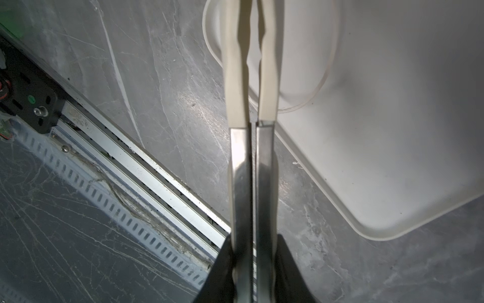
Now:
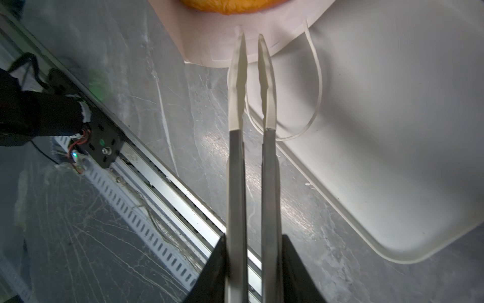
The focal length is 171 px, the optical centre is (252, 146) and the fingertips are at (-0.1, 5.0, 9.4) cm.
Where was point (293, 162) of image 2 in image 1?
[282, 139]
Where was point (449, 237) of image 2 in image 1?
[425, 218]
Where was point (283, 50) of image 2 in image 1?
out of view
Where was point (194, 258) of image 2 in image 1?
[170, 233]
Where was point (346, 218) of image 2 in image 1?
[331, 198]
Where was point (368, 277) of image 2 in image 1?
[342, 249]
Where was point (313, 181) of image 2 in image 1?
[301, 160]
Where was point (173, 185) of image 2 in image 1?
[139, 157]
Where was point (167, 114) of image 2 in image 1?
[121, 67]
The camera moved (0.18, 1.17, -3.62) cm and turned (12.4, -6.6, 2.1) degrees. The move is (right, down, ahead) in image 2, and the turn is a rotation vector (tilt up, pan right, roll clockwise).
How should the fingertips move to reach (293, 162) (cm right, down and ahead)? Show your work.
Same point in image 1: (282, 139)
Lens distortion: small, but non-square pixels can throw off triangulation
Depth ≈ 21.2 cm
Right of the camera = (x − centre x) × depth / focal length = (293 − 252) × 21.2 / 171 = 5.1 cm
Down from the camera = (y − centre y) × depth / focal length = (162 − 146) × 21.2 / 171 = 2.0 cm
Offset = (right, down, depth) − fingertips = (5.1, 2.0, 21.2) − (-0.1, 5.0, 9.4) = (5.2, -3.0, 11.8) cm
Is that point where the fingertips would close? no
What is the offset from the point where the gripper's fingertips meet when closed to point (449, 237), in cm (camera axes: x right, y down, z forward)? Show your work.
Same point in image 1: (425, 218)
Lens distortion: small
Without the rotation = (425, 218) rotated by (-12.4, 6.6, -2.1) degrees = (504, 274)
Parallax in x = 504 − 449 = 55 px
Pixels from centre = 504 − 252 = 252 px
Depth = (focal length × move right − pixels from centre × move ahead) / parallax = (171 × 0.18 − 252 × (-3.62)) / 55 = (30.78 − (-912.24)) / 55 = 943.02 / 55 = 17.1 cm
Right of the camera ≈ 19.8 cm
Down from the camera ≈ 8.7 cm
Offset = (right, down, depth) − fingertips = (19.8, 8.7, 17.1) − (-0.1, 5.0, 9.4) = (19.9, 3.7, 7.7) cm
Is that point where the fingertips would close? no
